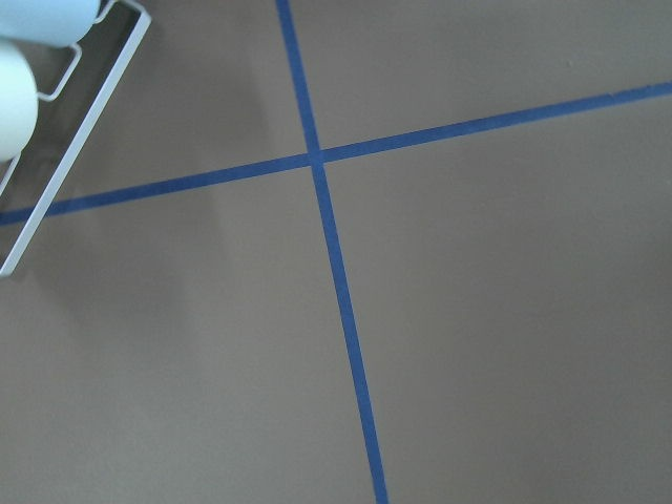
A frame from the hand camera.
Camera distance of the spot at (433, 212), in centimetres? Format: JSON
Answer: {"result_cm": 37}
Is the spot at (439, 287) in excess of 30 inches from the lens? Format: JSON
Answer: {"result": false}
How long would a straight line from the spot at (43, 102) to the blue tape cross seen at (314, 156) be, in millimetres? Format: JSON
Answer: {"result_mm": 204}
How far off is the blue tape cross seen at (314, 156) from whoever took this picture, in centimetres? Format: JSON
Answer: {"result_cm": 37}
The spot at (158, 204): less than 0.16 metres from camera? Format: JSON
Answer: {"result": false}
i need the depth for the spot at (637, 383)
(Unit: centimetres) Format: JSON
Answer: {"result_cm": 38}
